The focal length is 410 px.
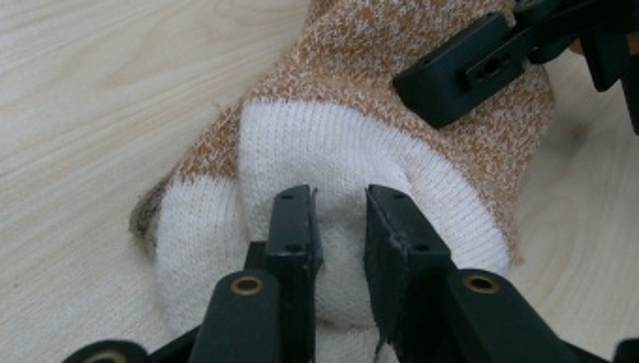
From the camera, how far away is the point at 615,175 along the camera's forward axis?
0.232m

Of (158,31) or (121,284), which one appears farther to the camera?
(158,31)

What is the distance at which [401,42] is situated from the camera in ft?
0.469

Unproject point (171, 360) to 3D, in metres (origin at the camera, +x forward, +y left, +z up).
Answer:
(0.061, 0.023, -0.028)

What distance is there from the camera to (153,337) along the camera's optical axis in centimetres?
11.6

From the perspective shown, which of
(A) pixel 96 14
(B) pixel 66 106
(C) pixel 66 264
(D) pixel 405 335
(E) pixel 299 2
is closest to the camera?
(D) pixel 405 335

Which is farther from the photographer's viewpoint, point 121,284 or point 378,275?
point 121,284

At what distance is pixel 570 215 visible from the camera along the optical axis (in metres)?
0.205

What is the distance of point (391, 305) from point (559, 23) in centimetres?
11.0

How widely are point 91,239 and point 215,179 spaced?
0.060 m

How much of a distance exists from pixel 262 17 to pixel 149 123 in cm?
9.6

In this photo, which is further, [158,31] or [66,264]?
[158,31]

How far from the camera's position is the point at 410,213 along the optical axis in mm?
86

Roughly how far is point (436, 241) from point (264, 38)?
0.174 m

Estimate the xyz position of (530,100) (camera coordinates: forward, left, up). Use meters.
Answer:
(0.156, -0.080, 0.030)

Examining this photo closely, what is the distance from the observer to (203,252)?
106mm

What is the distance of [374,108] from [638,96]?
14.3 centimetres

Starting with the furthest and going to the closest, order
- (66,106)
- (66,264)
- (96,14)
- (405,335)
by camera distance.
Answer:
(96,14), (66,106), (66,264), (405,335)

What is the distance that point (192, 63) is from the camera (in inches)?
7.66

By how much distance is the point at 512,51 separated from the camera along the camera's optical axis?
0.445ft

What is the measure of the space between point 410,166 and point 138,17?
0.539 ft

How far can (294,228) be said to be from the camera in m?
0.081

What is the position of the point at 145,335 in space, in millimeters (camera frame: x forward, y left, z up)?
(119, 52, -46)
